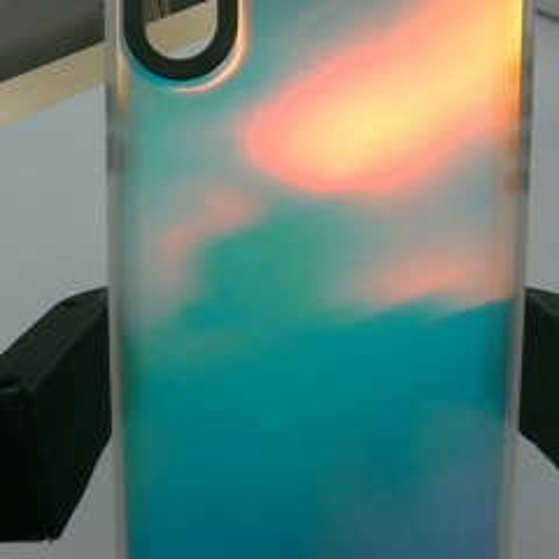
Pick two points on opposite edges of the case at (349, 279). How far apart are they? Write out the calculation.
Real size: about 6.4 cm
Edges: (110, 279), (522, 279)
Size in pixels = 522 - 110 = 412 px
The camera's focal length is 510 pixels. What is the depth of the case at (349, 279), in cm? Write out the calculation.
Depth = focal length * real size / size in pixels = 510 * 6.4 / 412 = 7.9 cm
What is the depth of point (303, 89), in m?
0.073
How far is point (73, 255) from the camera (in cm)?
25.2
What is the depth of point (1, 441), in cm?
6.6
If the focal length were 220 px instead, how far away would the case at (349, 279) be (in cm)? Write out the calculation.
Depth = focal length * real size / size in pixels = 220 * 6.4 / 412 = 3.4 cm
